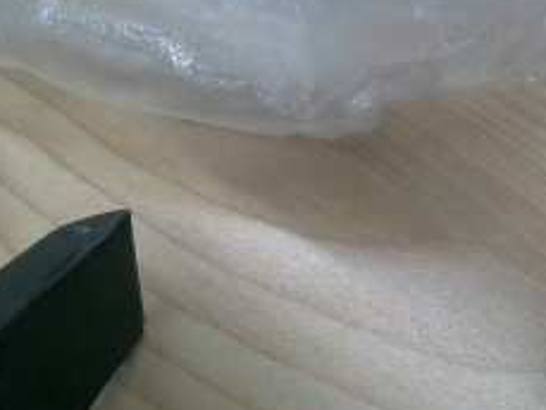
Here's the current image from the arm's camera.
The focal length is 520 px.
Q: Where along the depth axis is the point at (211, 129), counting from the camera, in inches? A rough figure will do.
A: 5 in
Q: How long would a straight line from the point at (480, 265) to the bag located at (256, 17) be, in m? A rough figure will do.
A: 0.06 m
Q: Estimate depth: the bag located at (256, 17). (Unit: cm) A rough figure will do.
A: 9 cm
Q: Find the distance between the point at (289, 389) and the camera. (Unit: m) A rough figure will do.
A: 0.09 m
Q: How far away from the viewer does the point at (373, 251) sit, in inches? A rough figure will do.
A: 4 in
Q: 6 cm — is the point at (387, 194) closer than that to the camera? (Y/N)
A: N
